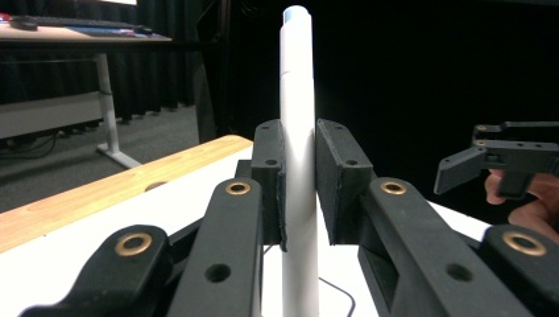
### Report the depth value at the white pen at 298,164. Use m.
I'd estimate 0.10 m.

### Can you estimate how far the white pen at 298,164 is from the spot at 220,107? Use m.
About 1.27 m.

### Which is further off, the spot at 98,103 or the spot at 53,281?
The spot at 98,103 is further away.

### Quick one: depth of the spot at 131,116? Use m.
It's about 2.24 m away.

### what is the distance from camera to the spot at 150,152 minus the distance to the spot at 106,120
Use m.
The gap is 0.24 m.

